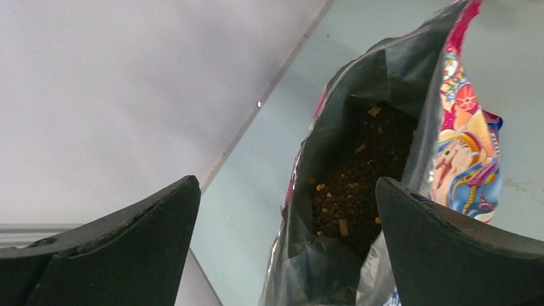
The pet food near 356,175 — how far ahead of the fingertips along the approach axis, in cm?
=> About 13.4 cm.
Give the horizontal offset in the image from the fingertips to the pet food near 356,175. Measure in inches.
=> Right: 3.4 in.
